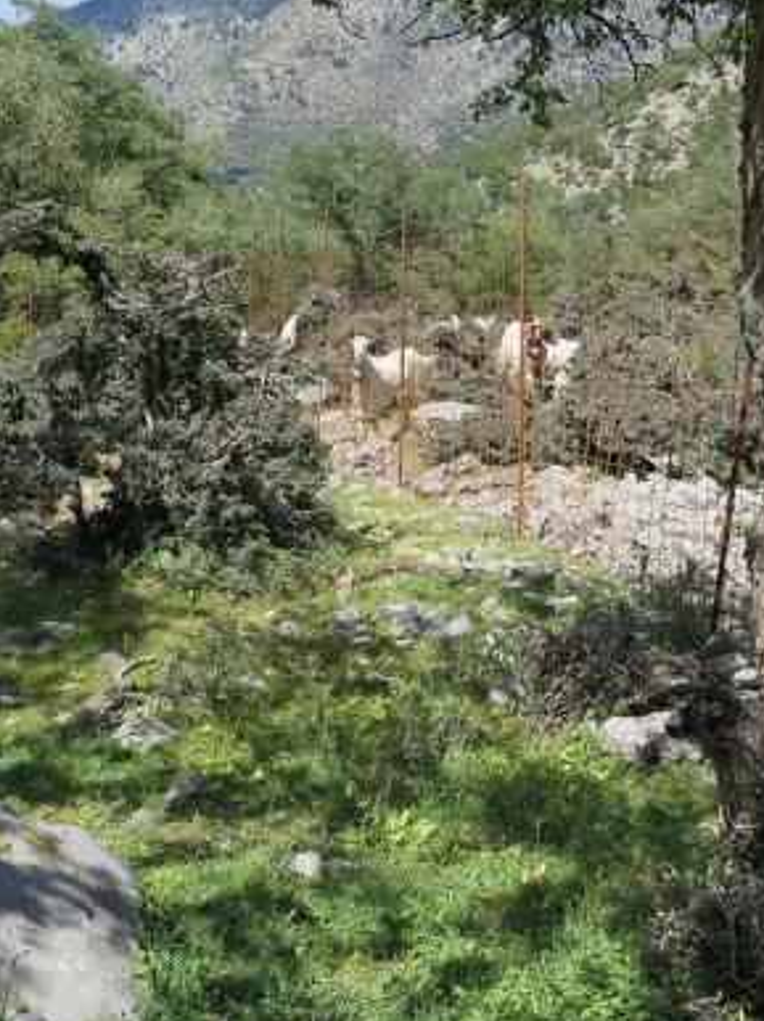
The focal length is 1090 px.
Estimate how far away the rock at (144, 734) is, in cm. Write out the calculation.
Edge pixels: (112, 735), (176, 735)
Real span ≈ 28.0 cm
Span in the image = 176 − 112 = 64 px
Depth = focal length × real span / span in the image = 1090 × 28.0 / 64 = 476.9 cm
